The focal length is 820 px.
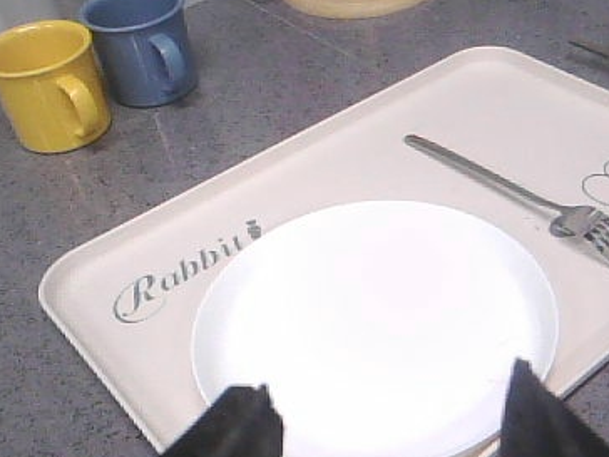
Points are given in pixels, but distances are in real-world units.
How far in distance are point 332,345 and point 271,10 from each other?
411 mm

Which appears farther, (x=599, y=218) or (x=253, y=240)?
(x=253, y=240)

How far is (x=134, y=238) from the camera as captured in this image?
0.511m

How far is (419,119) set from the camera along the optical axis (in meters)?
0.574

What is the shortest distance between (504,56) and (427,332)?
281mm

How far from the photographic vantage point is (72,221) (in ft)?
1.774

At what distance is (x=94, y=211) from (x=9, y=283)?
0.237 feet

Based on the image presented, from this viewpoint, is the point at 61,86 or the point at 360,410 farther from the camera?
the point at 61,86

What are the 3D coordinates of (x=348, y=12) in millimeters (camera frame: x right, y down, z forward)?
(39, -185, 711)

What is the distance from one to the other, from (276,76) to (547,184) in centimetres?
24.7

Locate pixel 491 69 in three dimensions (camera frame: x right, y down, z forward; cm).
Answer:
(14.0, -12.0, 61.3)

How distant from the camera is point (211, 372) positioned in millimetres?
403

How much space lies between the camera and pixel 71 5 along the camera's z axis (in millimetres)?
716

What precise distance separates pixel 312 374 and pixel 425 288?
8.0cm

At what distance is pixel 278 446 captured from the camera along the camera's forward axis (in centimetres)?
12.5

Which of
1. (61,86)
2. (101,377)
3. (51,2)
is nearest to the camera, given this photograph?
(101,377)

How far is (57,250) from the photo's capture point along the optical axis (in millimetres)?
520

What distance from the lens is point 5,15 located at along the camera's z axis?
676 millimetres

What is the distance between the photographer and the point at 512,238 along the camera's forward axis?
46.8 centimetres

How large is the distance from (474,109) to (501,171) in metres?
0.074

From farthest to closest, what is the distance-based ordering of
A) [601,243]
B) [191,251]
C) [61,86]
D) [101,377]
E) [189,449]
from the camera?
1. [61,86]
2. [191,251]
3. [601,243]
4. [101,377]
5. [189,449]

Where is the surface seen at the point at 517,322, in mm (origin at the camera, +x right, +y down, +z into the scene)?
(108, 48, 407)

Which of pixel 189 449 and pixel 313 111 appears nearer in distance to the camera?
pixel 189 449
